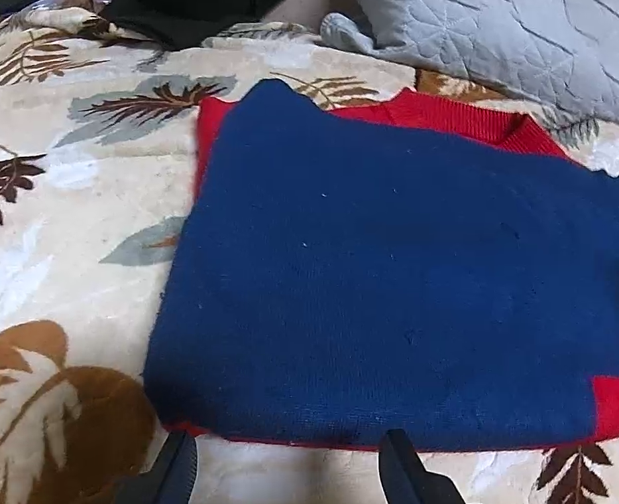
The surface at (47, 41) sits 40.8 centimetres from the camera.
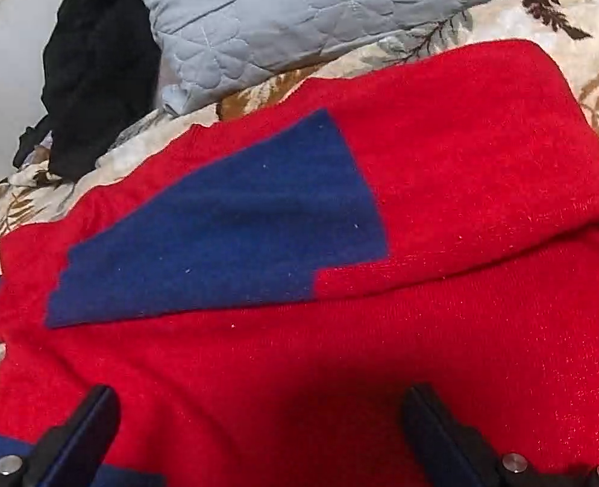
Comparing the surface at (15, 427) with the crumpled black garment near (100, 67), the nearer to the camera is the surface at (15, 427).
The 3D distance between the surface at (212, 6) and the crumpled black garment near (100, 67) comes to 25.5 centimetres.
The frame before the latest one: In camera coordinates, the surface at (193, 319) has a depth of 15.2 centimetres.
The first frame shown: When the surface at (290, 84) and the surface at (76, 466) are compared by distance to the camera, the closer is the surface at (76, 466).
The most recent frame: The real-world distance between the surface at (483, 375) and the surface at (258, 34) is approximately 32.6 centimetres.
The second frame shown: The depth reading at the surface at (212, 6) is 31.0 centimetres.
